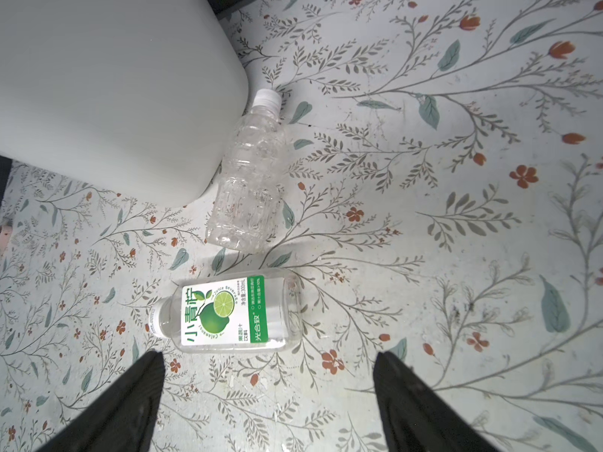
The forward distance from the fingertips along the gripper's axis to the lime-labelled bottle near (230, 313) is 10.9 centimetres.
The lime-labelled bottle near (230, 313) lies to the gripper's left.
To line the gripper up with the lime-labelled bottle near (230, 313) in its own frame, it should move 3.3 centimetres to the left and 8.6 centimetres down.
